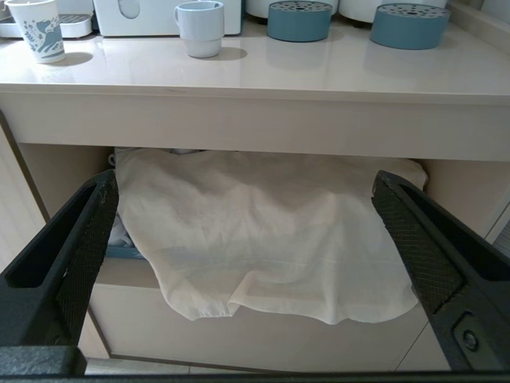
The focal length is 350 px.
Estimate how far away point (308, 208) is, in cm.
73.4
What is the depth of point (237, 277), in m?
0.81
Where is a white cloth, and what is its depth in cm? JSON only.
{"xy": [258, 233], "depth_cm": 76.8}
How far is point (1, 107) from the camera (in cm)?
53.9
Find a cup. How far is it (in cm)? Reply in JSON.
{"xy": [202, 44], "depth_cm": 56.0}
